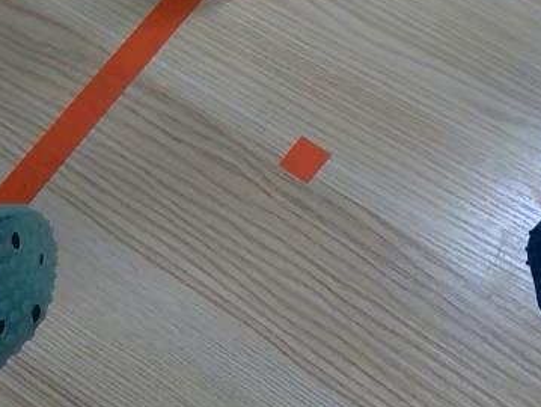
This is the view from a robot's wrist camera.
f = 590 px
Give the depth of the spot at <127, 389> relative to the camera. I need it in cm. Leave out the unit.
28.6
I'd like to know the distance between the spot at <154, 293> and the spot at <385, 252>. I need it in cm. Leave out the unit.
11.5
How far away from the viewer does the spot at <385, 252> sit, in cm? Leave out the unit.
28.9
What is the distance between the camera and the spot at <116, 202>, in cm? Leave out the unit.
31.7
